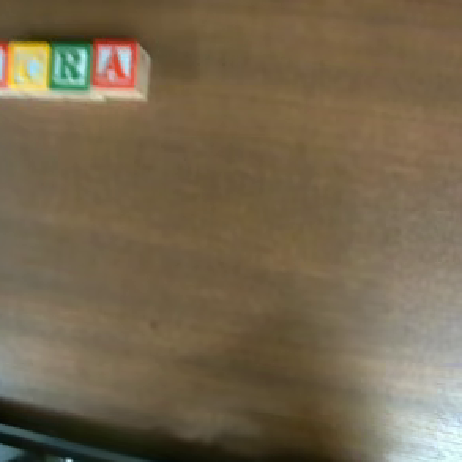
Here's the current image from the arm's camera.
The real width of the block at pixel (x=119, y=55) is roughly 3.6 cm.
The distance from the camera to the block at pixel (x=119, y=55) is 33.0 cm.
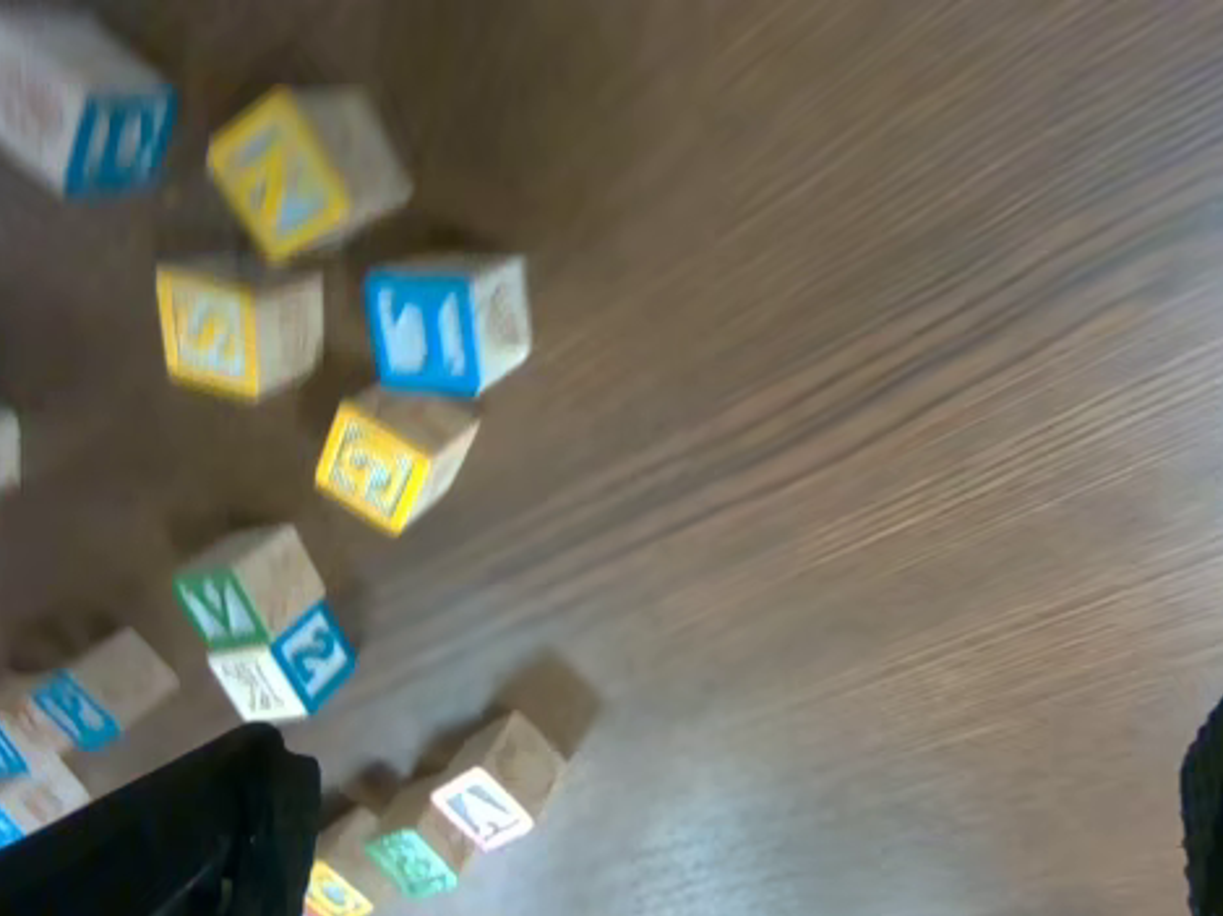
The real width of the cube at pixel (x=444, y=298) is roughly 4.1 cm.
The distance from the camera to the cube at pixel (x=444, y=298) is 21.3 cm.
